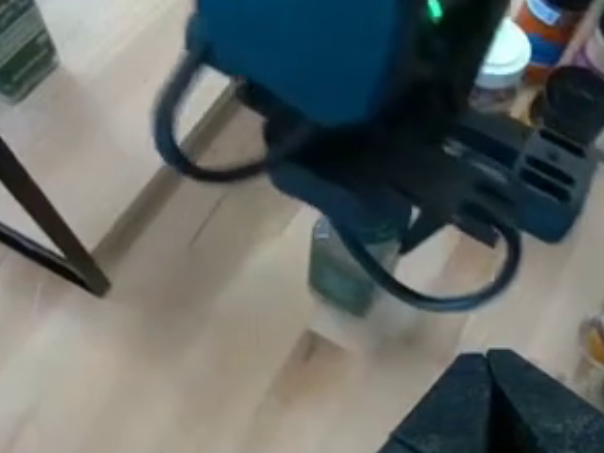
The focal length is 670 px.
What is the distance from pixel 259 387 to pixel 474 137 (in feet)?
0.684

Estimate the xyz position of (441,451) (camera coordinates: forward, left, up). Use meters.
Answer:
(0.066, -0.014, -0.023)

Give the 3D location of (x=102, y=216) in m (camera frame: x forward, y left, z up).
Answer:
(0.394, 0.108, 0.005)

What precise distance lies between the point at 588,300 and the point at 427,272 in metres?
0.113

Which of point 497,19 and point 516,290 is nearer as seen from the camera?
point 497,19

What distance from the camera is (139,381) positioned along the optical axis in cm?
39.9

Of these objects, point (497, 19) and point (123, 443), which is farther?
point (123, 443)

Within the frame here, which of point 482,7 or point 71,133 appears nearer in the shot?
point 482,7

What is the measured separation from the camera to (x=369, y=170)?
22.3 centimetres

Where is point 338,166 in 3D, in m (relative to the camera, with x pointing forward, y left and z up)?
(0.228, -0.013, 0.020)

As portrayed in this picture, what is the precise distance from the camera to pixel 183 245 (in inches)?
17.14

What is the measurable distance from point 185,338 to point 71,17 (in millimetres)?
210

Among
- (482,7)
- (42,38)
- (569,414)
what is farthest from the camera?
(42,38)

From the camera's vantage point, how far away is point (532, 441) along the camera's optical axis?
69 mm

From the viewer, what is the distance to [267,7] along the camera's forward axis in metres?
0.176

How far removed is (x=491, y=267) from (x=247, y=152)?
0.595 ft

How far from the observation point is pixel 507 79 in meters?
0.375

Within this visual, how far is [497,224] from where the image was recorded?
10.69 inches

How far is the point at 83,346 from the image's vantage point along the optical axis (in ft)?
1.335

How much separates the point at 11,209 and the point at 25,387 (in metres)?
0.099

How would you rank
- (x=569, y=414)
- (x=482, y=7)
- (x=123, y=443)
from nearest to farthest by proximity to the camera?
(x=569, y=414) → (x=482, y=7) → (x=123, y=443)

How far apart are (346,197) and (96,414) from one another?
0.234 metres

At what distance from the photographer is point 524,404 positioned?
0.077 m
